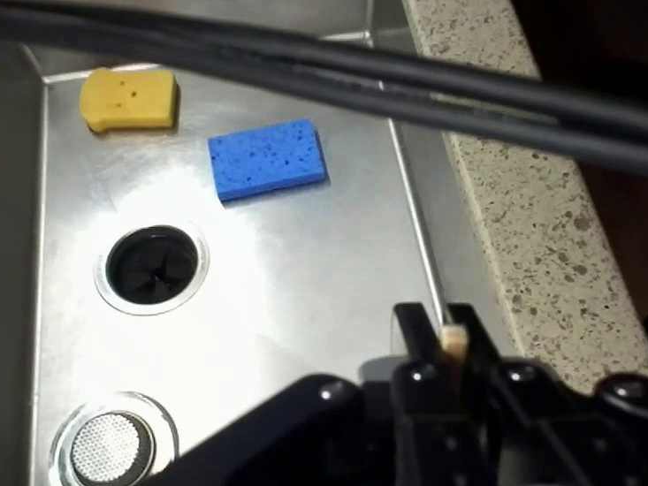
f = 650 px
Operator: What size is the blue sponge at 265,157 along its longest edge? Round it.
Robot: Approximately 0.11 meters
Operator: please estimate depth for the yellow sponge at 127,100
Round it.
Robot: Approximately 0.70 meters
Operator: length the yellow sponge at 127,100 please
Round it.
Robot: Approximately 0.10 meters
